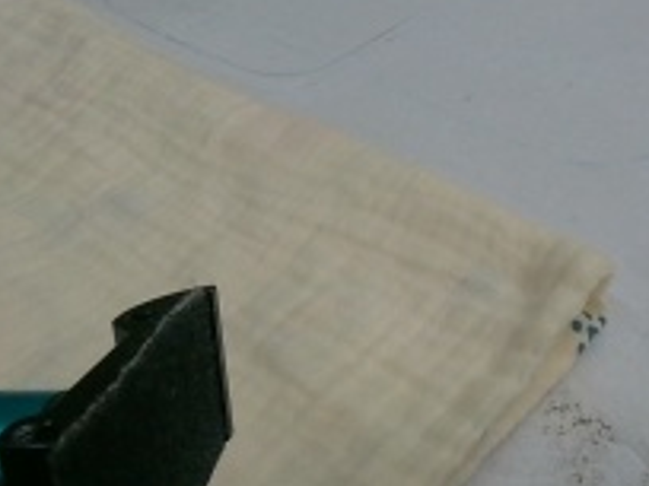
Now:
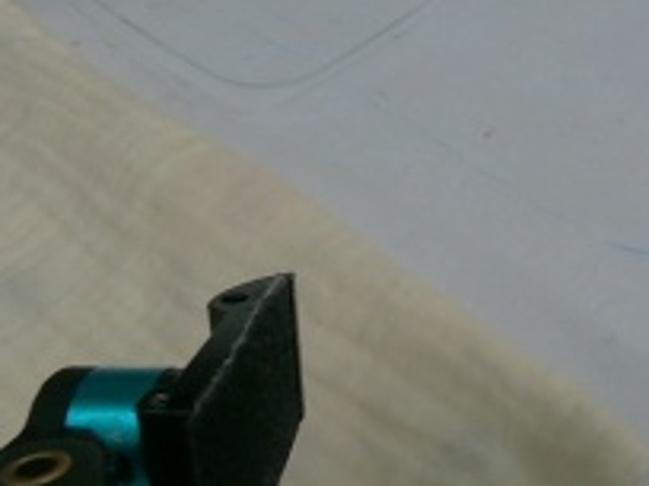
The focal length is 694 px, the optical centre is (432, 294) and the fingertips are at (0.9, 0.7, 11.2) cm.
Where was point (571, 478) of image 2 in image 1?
[555, 283]
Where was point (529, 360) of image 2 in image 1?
[517, 222]
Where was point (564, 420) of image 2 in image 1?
[548, 252]
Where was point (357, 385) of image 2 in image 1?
[393, 246]
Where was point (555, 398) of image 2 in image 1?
[541, 240]
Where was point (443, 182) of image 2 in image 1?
[441, 124]
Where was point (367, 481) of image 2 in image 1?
[405, 306]
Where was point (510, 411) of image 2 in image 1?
[508, 253]
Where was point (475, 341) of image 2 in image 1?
[480, 208]
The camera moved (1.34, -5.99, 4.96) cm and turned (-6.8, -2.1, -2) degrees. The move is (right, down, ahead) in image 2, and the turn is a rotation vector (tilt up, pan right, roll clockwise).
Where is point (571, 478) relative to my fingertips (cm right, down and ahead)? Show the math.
Same point in image 1: (555, 283)
Lens distortion: small
Corrected for the turn = (555, 283) rotated by (6.8, 2.1, 2) degrees = (584, 205)
Parallax in y = 205 - 478 = -273 px
Pixels from centre = 205 - 294 = -89 px
Depth = (focal length × move down - pixels from centre × move ahead) / parallax = (694 × (-5.99) - (-89) × 4.96) / (-273) = (-4157.06 - (-441.44)) / (-273) = -3715.62 / (-273) = 13.6 cm
Right of the camera = (x - centre x) × depth / focal length = (571 - 432) × 13.6 / 694 = 2.7 cm
Down from the camera = (y - centre y) × depth / focal length = (478 - 294) × 13.6 / 694 = 3.6 cm
Offset = (right, down, depth) - fingertips = (2.7, 3.6, 13.6) - (0.9, 0.7, 11.2) = (1.8, 2.9, 2.4) cm
Would the fingertips close on that exact spot? no
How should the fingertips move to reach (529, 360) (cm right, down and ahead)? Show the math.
Same point in image 1: (517, 222)
Lens distortion: small
Corrected for the turn = (517, 222) rotated by (6.8, 2.1, 2) degrees = (549, 140)
Parallax in y = 140 - 360 = -220 px
Pixels from centre = 140 - 294 = -154 px
Depth = (focal length × move down - pixels from centre × move ahead) / parallax = (694 × (-5.99) - (-154) × 4.96) / (-220) = (-4157.06 - (-763.84)) / (-220) = -3393.22 / (-220) = 15.4 cm
Right of the camera = (x - centre x) × depth / focal length = (529 - 432) × 15.4 / 694 = 2.2 cm
Down from the camera = (y - centre y) × depth / focal length = (360 - 294) × 15.4 / 694 = 1.5 cm
Offset = (right, down, depth) - fingertips = (2.2, 1.5, 15.4) - (0.9, 0.7, 11.2) = (1.3, 0.8, 4.2) cm
Would the fingertips close on that exact spot? no
